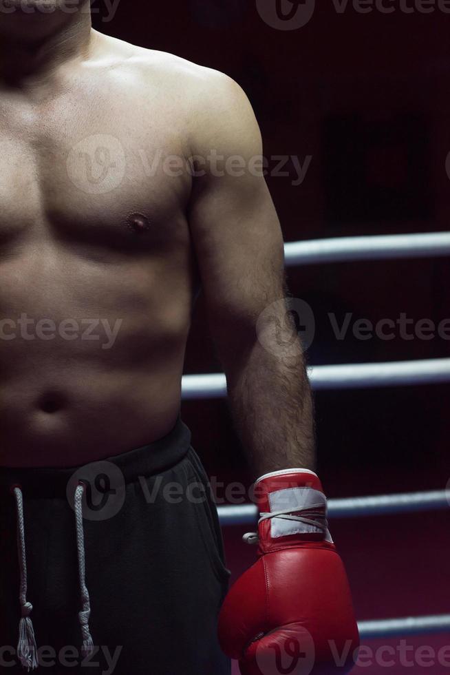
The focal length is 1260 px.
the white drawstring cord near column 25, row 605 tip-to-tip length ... 0.24 meters
